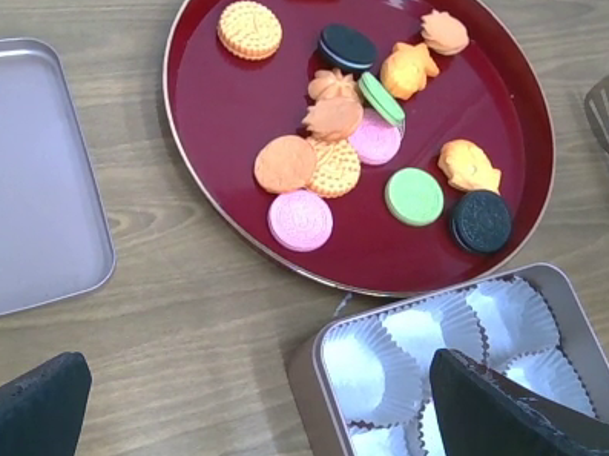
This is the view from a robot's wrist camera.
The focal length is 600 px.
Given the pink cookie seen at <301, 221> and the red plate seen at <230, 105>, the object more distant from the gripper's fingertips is the red plate.
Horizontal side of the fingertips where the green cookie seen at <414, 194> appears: right
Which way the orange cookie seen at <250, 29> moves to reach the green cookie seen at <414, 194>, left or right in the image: right.
